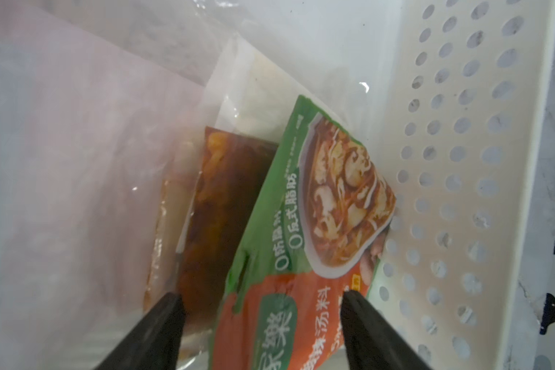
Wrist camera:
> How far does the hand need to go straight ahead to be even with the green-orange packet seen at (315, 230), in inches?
1
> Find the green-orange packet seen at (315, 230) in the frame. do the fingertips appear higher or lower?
lower
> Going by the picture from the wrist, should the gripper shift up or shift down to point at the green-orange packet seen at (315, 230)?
up
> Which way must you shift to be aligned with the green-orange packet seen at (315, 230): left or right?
right
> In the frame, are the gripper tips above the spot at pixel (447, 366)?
yes
